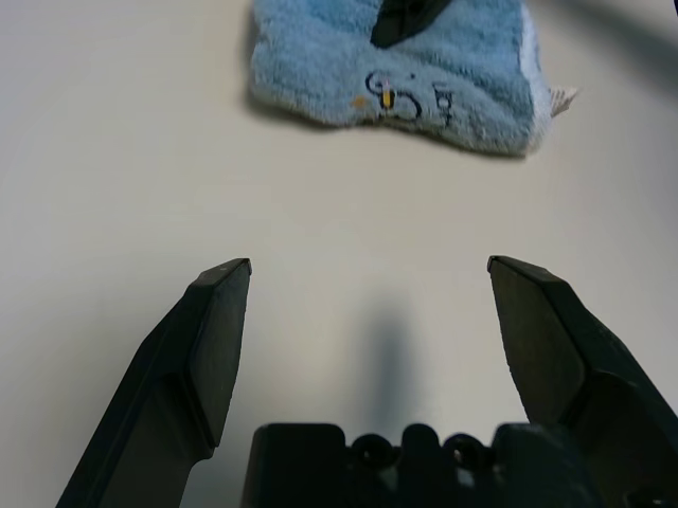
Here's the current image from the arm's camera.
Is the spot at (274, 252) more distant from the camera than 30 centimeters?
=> no
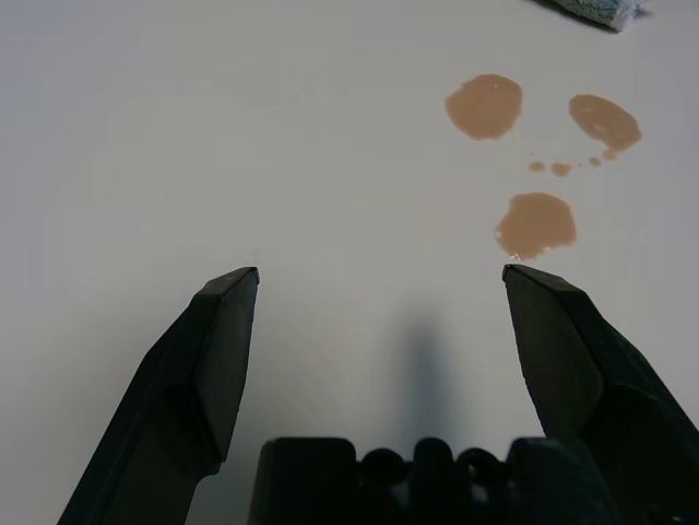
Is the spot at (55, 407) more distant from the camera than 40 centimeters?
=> no
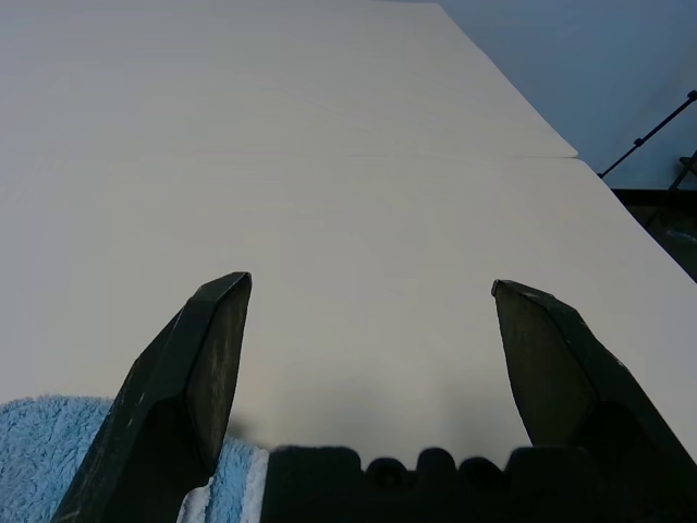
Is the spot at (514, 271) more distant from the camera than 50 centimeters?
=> no
